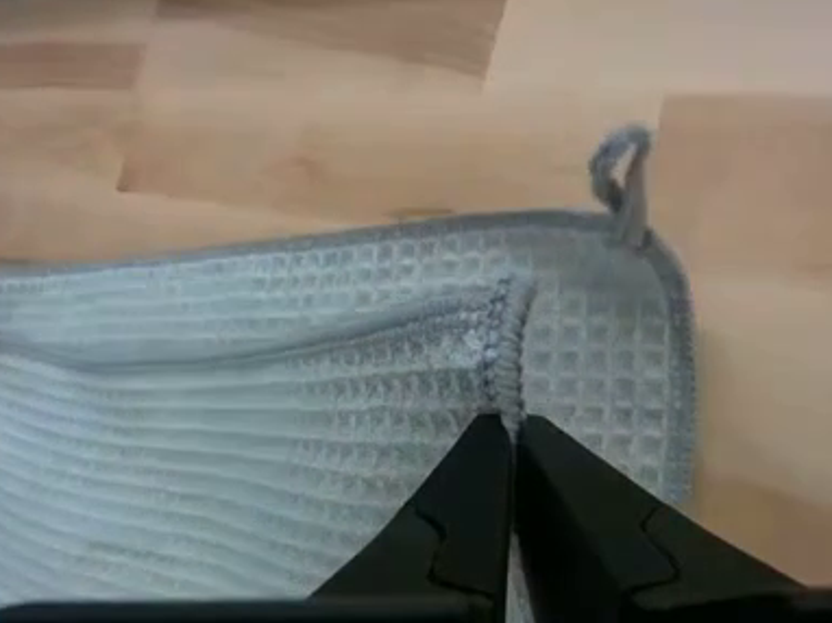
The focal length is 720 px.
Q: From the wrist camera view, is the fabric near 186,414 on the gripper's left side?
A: yes
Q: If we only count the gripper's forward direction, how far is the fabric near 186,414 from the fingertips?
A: I'd say 11.9 cm.
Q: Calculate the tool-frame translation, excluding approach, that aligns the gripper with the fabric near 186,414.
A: Move 10.2 cm left and 5.4 cm down.
